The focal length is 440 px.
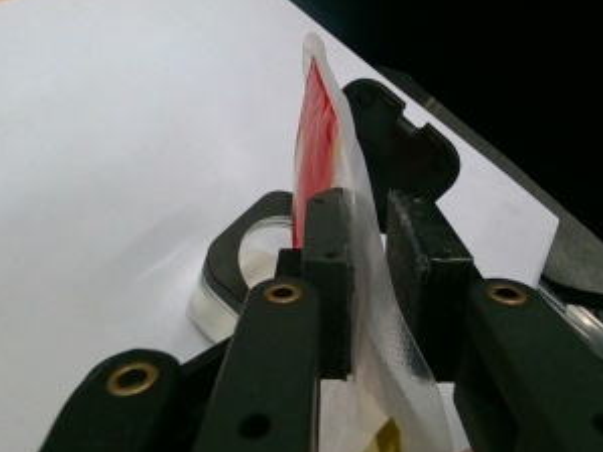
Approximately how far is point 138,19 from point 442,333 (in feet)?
1.35

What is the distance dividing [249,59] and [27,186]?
224 millimetres

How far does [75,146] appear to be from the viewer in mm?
318

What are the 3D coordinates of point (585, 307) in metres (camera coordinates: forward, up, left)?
(1.326, -0.257, -0.893)

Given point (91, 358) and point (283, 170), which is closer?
point (91, 358)

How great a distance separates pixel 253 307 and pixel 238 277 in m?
0.15

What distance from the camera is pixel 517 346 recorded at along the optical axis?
0.200 ft

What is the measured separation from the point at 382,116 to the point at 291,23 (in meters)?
0.30

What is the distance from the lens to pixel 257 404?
54 mm

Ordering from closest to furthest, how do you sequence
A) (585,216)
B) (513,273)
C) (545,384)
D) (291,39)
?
(545,384)
(513,273)
(291,39)
(585,216)

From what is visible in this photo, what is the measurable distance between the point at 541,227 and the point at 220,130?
0.34m

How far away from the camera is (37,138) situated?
1.020 feet

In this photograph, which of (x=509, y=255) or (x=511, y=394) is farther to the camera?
(x=509, y=255)

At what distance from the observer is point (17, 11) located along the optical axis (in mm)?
356

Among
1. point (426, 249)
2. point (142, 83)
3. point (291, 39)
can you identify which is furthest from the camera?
point (291, 39)

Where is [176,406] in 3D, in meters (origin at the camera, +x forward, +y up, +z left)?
(0.062, -0.025, 0.017)

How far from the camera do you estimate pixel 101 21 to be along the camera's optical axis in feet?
1.25

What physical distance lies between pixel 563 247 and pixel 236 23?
4.756 ft

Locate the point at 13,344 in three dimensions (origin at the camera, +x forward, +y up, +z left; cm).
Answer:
(24.9, -6.5, 15.9)

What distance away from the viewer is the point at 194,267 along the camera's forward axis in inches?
12.01

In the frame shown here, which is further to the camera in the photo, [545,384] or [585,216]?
[585,216]

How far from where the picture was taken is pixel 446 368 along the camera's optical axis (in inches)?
3.25

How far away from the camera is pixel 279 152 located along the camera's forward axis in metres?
0.38
